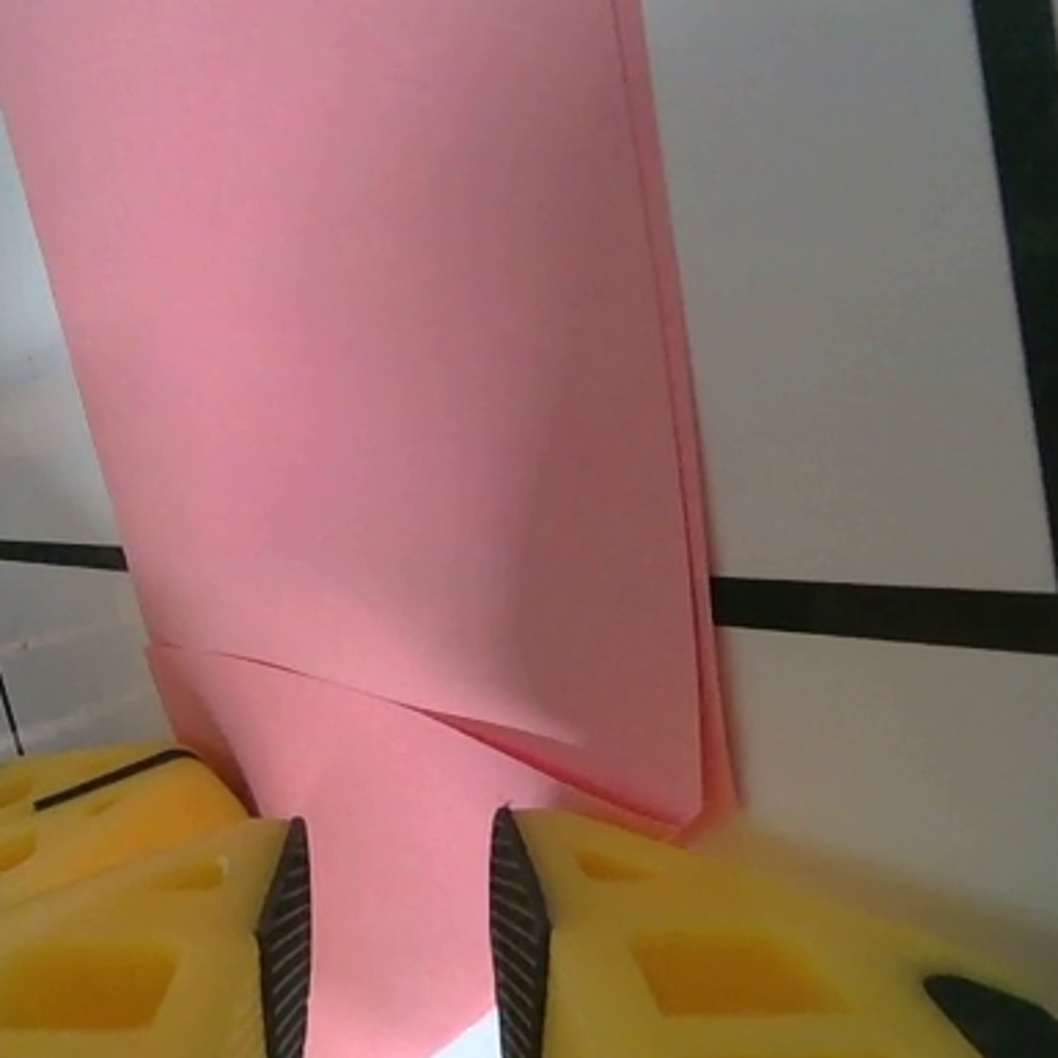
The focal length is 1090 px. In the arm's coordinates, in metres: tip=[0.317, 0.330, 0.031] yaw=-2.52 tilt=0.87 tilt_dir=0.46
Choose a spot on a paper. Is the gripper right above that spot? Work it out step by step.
Paper: at (320, 83)
Going straight down, the gripper lands at: (539, 786)
Offset right in the picture ≈ -0.028 m
Offset up in the picture ≈ 0.064 m
Picture right, in the arm's axes = (cos(yaw), sin(yaw)) = (cos(-2.52), sin(-2.52)) = (-0.813, -0.582)
Picture up, in the arm's axes = (-sin(yaw), cos(yaw)) = (0.582, -0.813)
Move = offset right × picture right + offset up × picture up = -0.028 × (-0.813, -0.582) + 0.064 × (0.582, -0.813) = (0.060, -0.036) m
Target = tip + move = (0.317, 0.330) + (0.060, -0.036) = (0.377, 0.294) m
Length of the move = √(0.060² + (-0.036)²) = 0.070 m
Lined up (within 0.02 m)? 0.070 ≥ 0.02, so no
